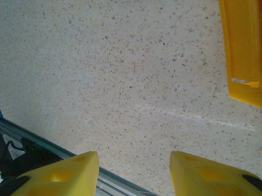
Question: How much should the claw move across and up or down to aim at the yellow container at column 243, row 49?
[a] 7.4 cm right / 5.6 cm up
[b] 7.4 cm left / 5.6 cm down
[c] 7.4 cm left / 5.6 cm up
[d] 7.4 cm right / 5.6 cm down
Answer: [a]

Question: How far should I advance the hand so its fingertips are level with the yellow container at column 243, row 49?
[a] 6.3 cm
[b] 4.3 cm
Answer: [b]

